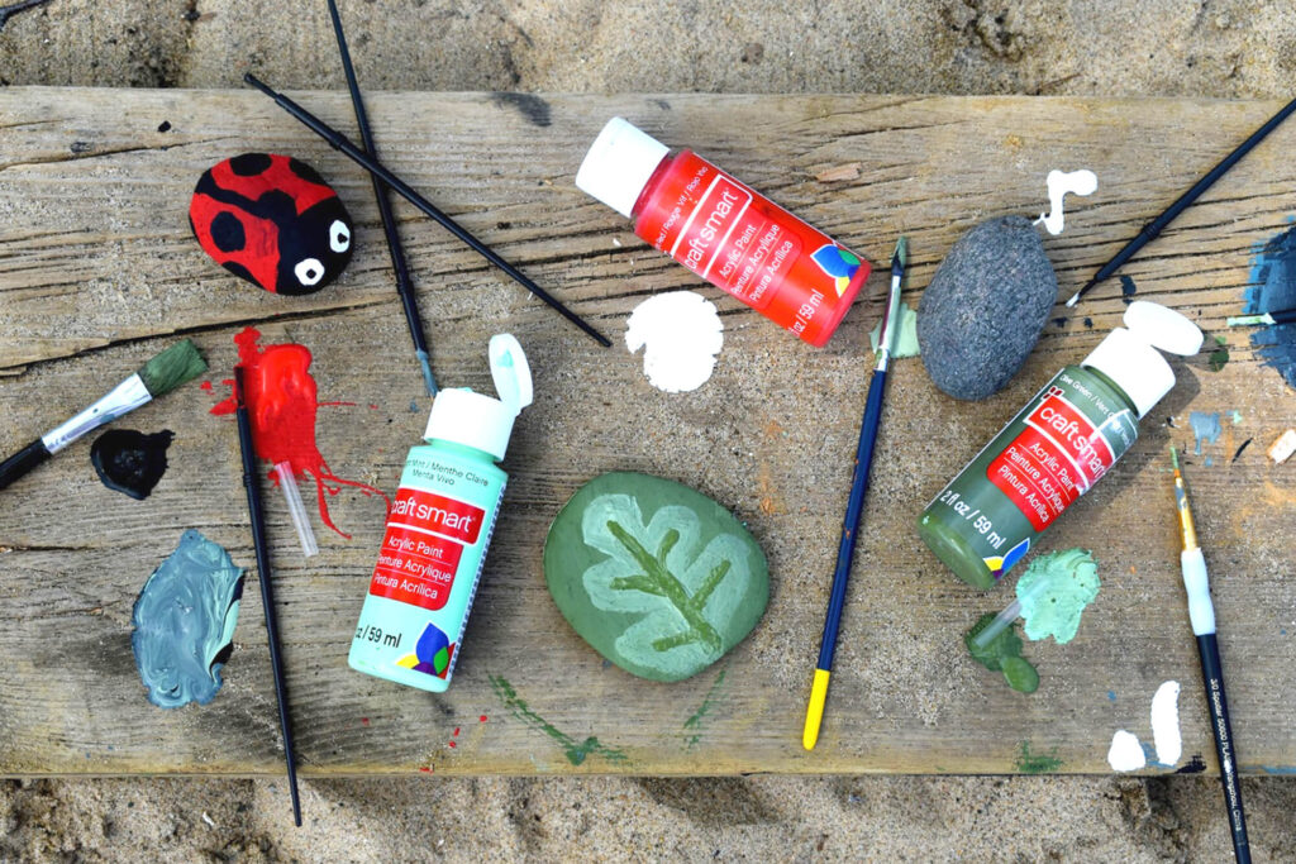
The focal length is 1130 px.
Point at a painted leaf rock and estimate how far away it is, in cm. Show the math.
Position in the image: (653, 576)
Edges: (554, 521), (752, 628)
Apparent size = √((752 - 554)² + (628 - 521)²) = 225 px
Real size ≈ 8.2 cm
Depth = focal length × real size / apparent size = 1130 × 8.2 / 225 = 41.2 cm
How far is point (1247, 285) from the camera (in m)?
0.424
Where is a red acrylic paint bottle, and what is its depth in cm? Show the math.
Position in the image: (723, 230)
Edges: (591, 148), (848, 309)
Apparent size = √((848 - 591)² + (309 - 148)²) = 303 px
Real size ≈ 10.7 cm
Depth = focal length × real size / apparent size = 1130 × 10.7 / 303 = 39.9 cm
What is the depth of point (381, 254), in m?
0.424
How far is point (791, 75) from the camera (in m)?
0.483
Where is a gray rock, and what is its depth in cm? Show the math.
Position in the image: (986, 308)
Edges: (951, 394), (1023, 216)
Apparent size = √((1023 - 951)² + (394 - 216)²) = 192 px
Real size ≈ 6.8 cm
Depth = focal length × real size / apparent size = 1130 × 6.8 / 192 = 40.0 cm
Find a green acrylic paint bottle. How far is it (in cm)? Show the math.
Position in the image: (441, 531)
Edges: (391, 679), (505, 334)
Apparent size = √((505 - 391)² + (679 - 334)²) = 363 px
Real size ≈ 12.5 cm
Depth = focal length × real size / apparent size = 1130 × 12.5 / 363 = 38.9 cm
